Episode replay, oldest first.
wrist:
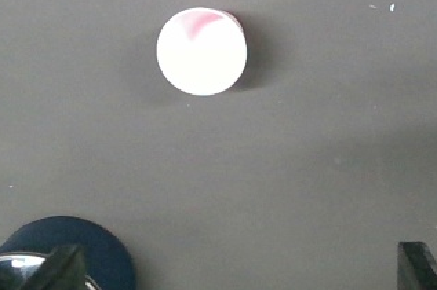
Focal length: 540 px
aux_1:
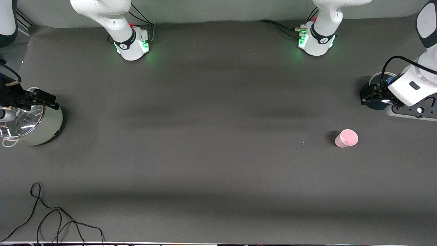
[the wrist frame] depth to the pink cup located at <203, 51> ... 0.495 meters
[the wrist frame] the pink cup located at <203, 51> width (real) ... 0.077 meters
